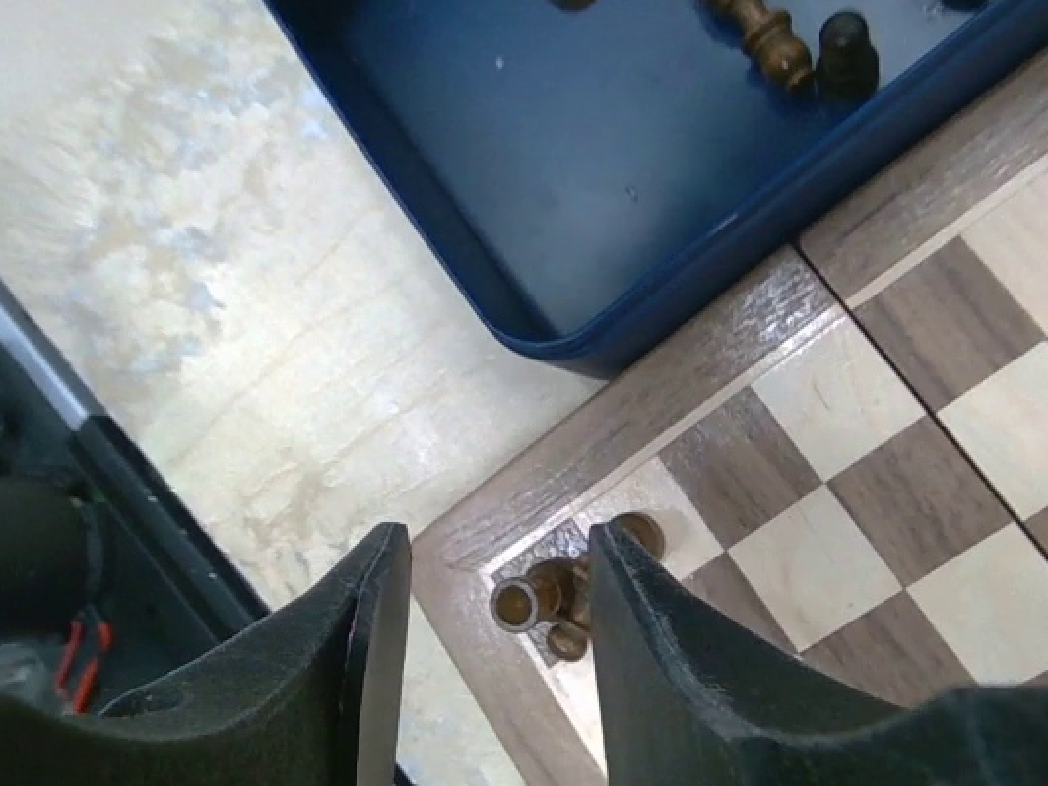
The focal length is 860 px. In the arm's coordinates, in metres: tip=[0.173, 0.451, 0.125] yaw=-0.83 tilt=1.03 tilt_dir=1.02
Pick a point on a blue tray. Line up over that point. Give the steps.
Blue tray: pixel (603, 168)
Going straight down, the gripper lands at: (636, 531)
Error right in the picture ≈ -0.014 m
Error up in the picture ≈ 0.108 m
Picture right, in the arm's axes = (cos(yaw), sin(yaw)) = (cos(-0.83), sin(-0.83)) = (0.675, -0.738)
Picture up, in the arm's axes = (-sin(yaw), cos(yaw)) = (0.738, 0.675)
Move = error right × picture right + error up × picture up = -0.014 × (0.675, -0.738) + 0.108 × (0.738, 0.675) = (0.070, 0.083) m
New position = tip + move = (0.173, 0.451) + (0.070, 0.083) = (0.243, 0.534) m
Length of the move = √(0.070² + 0.083²) = 0.109 m
Lined up already (within 0.02 m)? 0.109 ≥ 0.02, so no
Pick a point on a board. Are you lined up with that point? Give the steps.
Board: pixel (962, 450)
Going straight down, the gripper lands at: (636, 531)
Error right in the picture ≈ 0.078 m
Error up in the picture ≈ 0.020 m
Picture right, in the arm's axes = (cos(yaw), sin(yaw)) = (cos(-0.83), sin(-0.83)) = (0.675, -0.738)
Picture up, in the arm's axes = (-sin(yaw), cos(yaw)) = (0.738, 0.675)
Move = error right × picture right + error up × picture up = 0.078 × (0.675, -0.738) + 0.020 × (0.738, 0.675) = (0.067, -0.044) m
New position = tip + move = (0.173, 0.451) + (0.067, -0.044) = (0.240, 0.407) m
Length of the move = √(0.067² + (-0.044)²) = 0.080 m
Lined up (within 0.02 m)? 0.080 ≥ 0.02, so no
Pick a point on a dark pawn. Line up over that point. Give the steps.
Dark pawn: pixel (848, 65)
Going straight down, the gripper lands at: (636, 531)
Error right in the picture ≈ 0.056 m
Error up in the picture ≈ 0.119 m
Picture right, in the arm's axes = (cos(yaw), sin(yaw)) = (cos(-0.83), sin(-0.83)) = (0.675, -0.738)
Picture up, in the arm's axes = (-sin(yaw), cos(yaw)) = (0.738, 0.675)
Move = error right × picture right + error up × picture up = 0.056 × (0.675, -0.738) + 0.119 × (0.738, 0.675) = (0.126, 0.039) m
New position = tip + move = (0.173, 0.451) + (0.126, 0.039) = (0.299, 0.490) m
Length of the move = √(0.126² + 0.039²) = 0.132 m
Lined up already (within 0.02 m)? 0.132 ≥ 0.02, so no
